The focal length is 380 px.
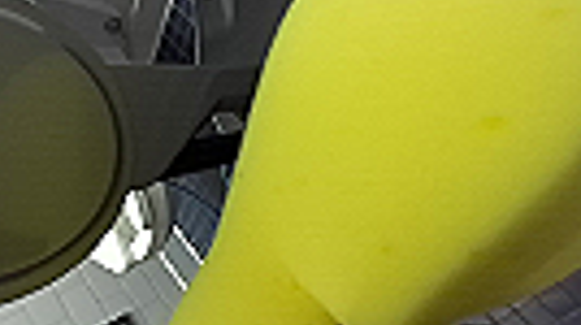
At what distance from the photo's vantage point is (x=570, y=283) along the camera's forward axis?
682mm

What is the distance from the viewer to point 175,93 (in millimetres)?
250

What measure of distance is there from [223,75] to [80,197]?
0.13m

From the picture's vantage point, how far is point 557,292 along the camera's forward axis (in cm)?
69.9

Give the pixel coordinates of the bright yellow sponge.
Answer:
(440, 158)

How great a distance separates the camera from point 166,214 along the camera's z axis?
2.426 ft

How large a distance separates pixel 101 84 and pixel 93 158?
35 millimetres

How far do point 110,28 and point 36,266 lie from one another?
1.01 m

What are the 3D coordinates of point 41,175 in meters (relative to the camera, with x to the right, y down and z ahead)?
(-0.109, 0.006, 0.169)

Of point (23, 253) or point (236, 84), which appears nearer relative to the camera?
point (23, 253)

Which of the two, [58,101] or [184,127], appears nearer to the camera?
[58,101]

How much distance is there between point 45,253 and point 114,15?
1035 mm

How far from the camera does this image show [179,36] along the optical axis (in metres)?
1.12

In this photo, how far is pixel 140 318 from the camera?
3.652 ft

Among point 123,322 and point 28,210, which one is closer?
point 28,210

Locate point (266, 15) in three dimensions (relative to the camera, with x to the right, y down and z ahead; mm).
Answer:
(-37, -233, 604)

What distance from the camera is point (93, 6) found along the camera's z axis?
100.4cm

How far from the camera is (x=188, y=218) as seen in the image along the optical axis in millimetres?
1228
